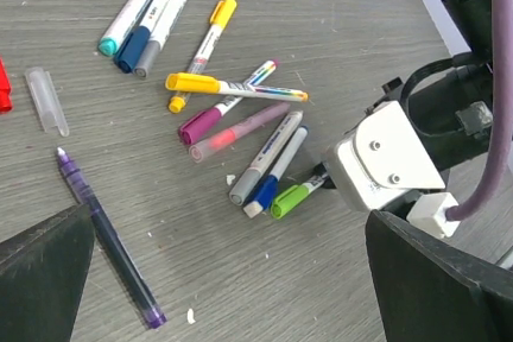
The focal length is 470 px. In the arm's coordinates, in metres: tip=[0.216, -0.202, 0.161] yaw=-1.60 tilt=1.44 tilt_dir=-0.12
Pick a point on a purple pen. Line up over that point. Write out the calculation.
Purple pen: at (107, 235)
Going straight down, the gripper lands at: (75, 306)
Error right in the image ~ 0.010 m
Error up in the image ~ 0.040 m
Image right, in the arm's axes = (cos(yaw), sin(yaw)) = (cos(-1.60), sin(-1.60)) = (-0.029, -1.000)
Image up, in the arm's axes = (-sin(yaw), cos(yaw)) = (1.000, -0.029)
Move = error right * image right + error up * image up = 0.010 * (-0.029, -1.000) + 0.040 * (1.000, -0.029) = (0.040, -0.011) m
Goal = tip + move = (0.216, -0.202) + (0.040, -0.011) = (0.256, -0.213) m
Distance to move = sqrt(0.040**2 + (-0.011)**2) = 0.041 m
Already lined up (within 0.02 m)? 0.041 >= 0.02, so no
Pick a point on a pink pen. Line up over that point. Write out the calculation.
Pink pen: at (223, 139)
Going straight down, the gripper lands at: (75, 306)
Error right in the image ~ 0.083 m
Error up in the image ~ 0.131 m
Image right, in the arm's axes = (cos(yaw), sin(yaw)) = (cos(-1.60), sin(-1.60)) = (-0.029, -1.000)
Image up, in the arm's axes = (-sin(yaw), cos(yaw)) = (1.000, -0.029)
Move = error right * image right + error up * image up = 0.083 * (-0.029, -1.000) + 0.131 * (1.000, -0.029) = (0.129, -0.087) m
Goal = tip + move = (0.216, -0.202) + (0.129, -0.087) = (0.345, -0.289) m
Distance to move = sqrt(0.129**2 + (-0.087)**2) = 0.156 m
Already lined up (within 0.02 m)? 0.156 >= 0.02, so no
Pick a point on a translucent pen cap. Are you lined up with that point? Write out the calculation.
Translucent pen cap: at (38, 77)
Going straight down, the gripper lands at: (75, 306)
Error right in the image ~ -0.050 m
Error up in the image ~ 0.126 m
Image right, in the arm's axes = (cos(yaw), sin(yaw)) = (cos(-1.60), sin(-1.60)) = (-0.029, -1.000)
Image up, in the arm's axes = (-sin(yaw), cos(yaw)) = (1.000, -0.029)
Move = error right * image right + error up * image up = -0.050 * (-0.029, -1.000) + 0.126 * (1.000, -0.029) = (0.127, 0.046) m
Goal = tip + move = (0.216, -0.202) + (0.127, 0.046) = (0.343, -0.156) m
Distance to move = sqrt(0.127**2 + 0.046**2) = 0.135 m
Lined up (within 0.02 m)? 0.135 >= 0.02, so no
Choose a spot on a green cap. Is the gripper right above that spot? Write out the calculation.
Green cap: at (295, 194)
Going straight down, the gripper lands at: (75, 306)
Error right in the image ~ 0.150 m
Error up in the image ~ 0.104 m
Image right, in the arm's axes = (cos(yaw), sin(yaw)) = (cos(-1.60), sin(-1.60)) = (-0.029, -1.000)
Image up, in the arm's axes = (-sin(yaw), cos(yaw)) = (1.000, -0.029)
Move = error right * image right + error up * image up = 0.150 * (-0.029, -1.000) + 0.104 * (1.000, -0.029) = (0.100, -0.153) m
Goal = tip + move = (0.216, -0.202) + (0.100, -0.153) = (0.316, -0.355) m
Distance to move = sqrt(0.100**2 + (-0.153)**2) = 0.183 m
Lined up (within 0.02 m)? 0.183 >= 0.02, so no
